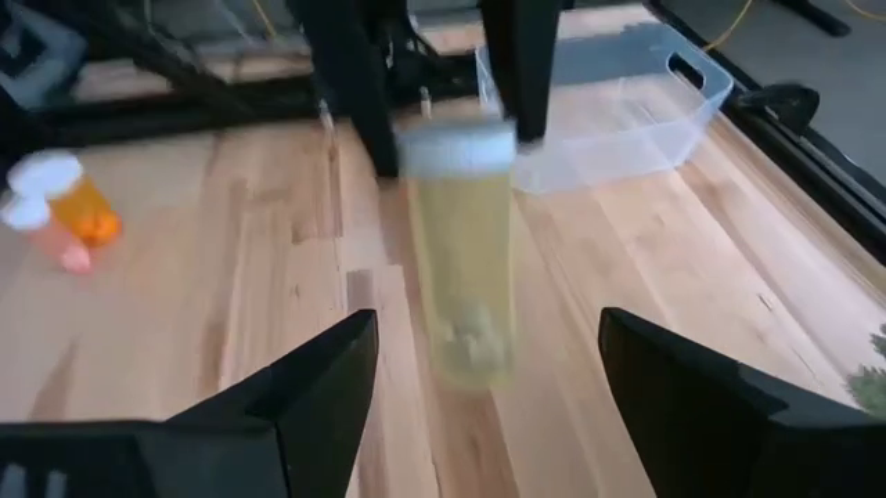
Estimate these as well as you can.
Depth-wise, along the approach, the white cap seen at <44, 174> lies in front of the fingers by 9.3 inches.
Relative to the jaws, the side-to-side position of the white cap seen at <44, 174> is 12.6 inches to the left.
